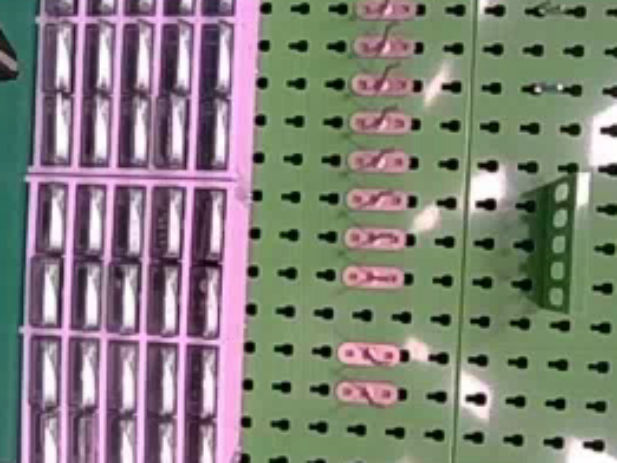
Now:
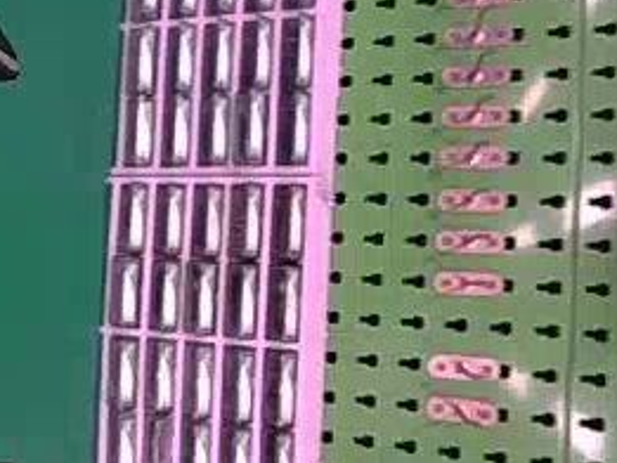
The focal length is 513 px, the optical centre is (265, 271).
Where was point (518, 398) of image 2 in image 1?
[416, 378]
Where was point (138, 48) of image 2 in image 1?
[54, 43]
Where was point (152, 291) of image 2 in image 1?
[74, 292]
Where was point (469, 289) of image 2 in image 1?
[374, 282]
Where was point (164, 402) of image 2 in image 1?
[88, 400]
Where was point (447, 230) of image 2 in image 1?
[356, 227]
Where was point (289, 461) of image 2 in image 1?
[212, 449]
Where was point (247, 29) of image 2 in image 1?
[166, 32]
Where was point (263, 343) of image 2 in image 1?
[185, 339]
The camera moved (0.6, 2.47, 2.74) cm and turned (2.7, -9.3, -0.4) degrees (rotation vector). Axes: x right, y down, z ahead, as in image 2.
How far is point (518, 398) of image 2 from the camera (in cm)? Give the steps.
Same point in image 1: (416, 378)
Lens distortion: small
Corrected for the turn = (416, 378) rotated by (-2.7, 9.3, 0.4) degrees = (513, 413)
Disparity in y = 413 - 398 = 15 px
Pixels from centre = 413 - 271 = 142 px
Depth = (focal length * move down - pixels from centre * move ahead) / disparity = (513 * 2.47 - 142 * 2.74) / 15 = (1267.11 - 389.08) / 15 = 878.03 / 15 = 58.5 cm
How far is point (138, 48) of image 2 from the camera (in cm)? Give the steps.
Same point in image 1: (54, 43)
Lens distortion: small
Corrected for the turn = (54, 43) rotated by (-2.7, 9.3, 0.4) degrees = (150, 81)
Disparity in y = 81 - 48 = 33 px
Pixels from centre = 81 - 271 = -190 px
Depth = (focal length * move down - pixels from centre * move ahead) / disparity = (513 * 2.47 - (-190) * 2.74) / 33 = (1267.11 - (-520.6)) / 33 = 1787.71 / 33 = 54.2 cm
